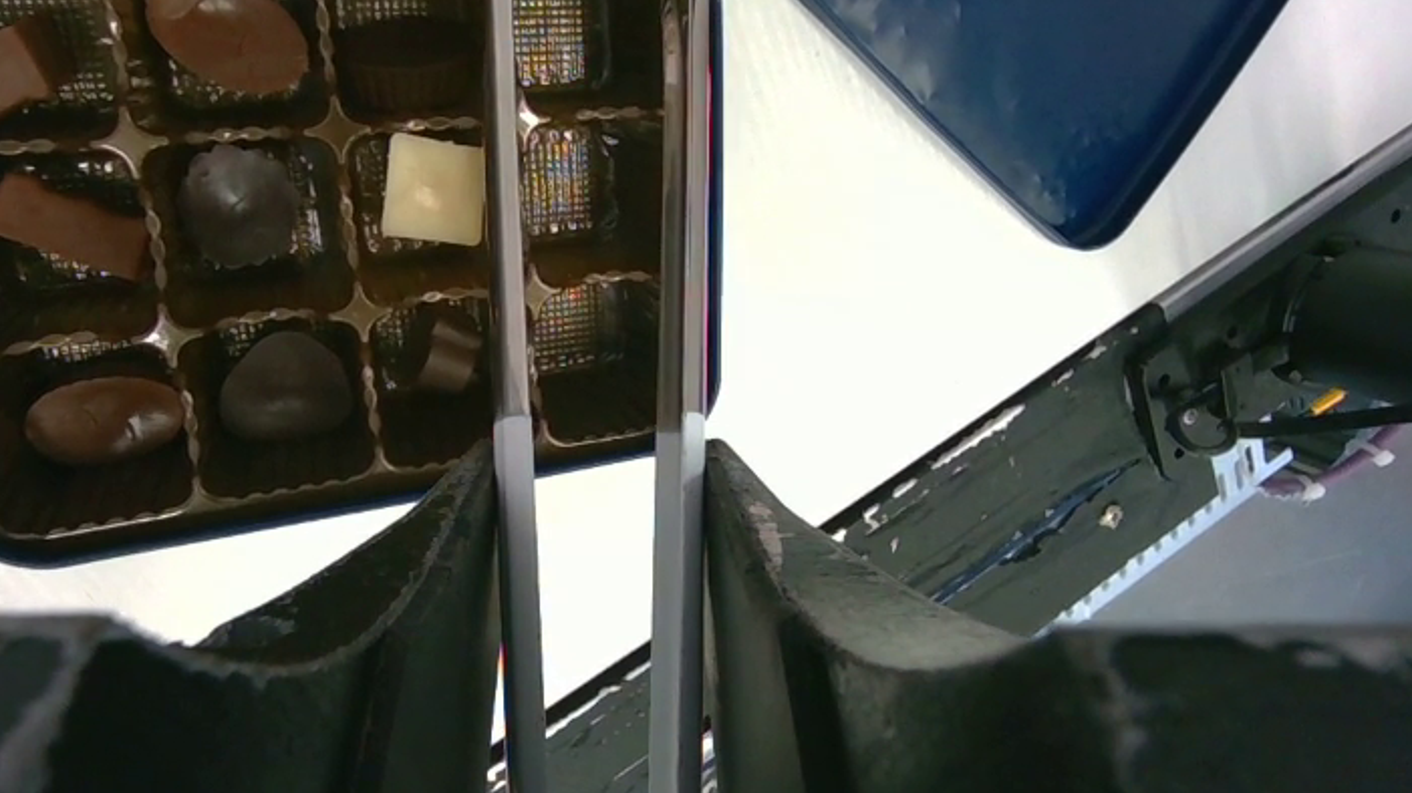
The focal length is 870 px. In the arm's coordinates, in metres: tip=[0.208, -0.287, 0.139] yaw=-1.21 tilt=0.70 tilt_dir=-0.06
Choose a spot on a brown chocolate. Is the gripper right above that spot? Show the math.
Brown chocolate: pixel (5, 73)
Going straight down, the gripper lands at: (486, 329)
Gap right in the picture ≈ -0.102 m
Gap up in the picture ≈ 0.067 m
Picture right, in the arm's axes = (cos(yaw), sin(yaw)) = (cos(-1.21), sin(-1.21)) = (0.353, -0.936)
Picture up, in the arm's axes = (-sin(yaw), cos(yaw)) = (0.936, 0.353)
Move = gap right × picture right + gap up × picture up = -0.102 × (0.353, -0.936) + 0.067 × (0.936, 0.353) = (0.027, 0.119) m
Target = tip + move = (0.208, -0.287) + (0.027, 0.119) = (0.235, -0.168) m
Distance to move = √(0.027² + 0.119²) = 0.122 m
Lined up (within 0.02 m)? 0.122 ≥ 0.02, so no
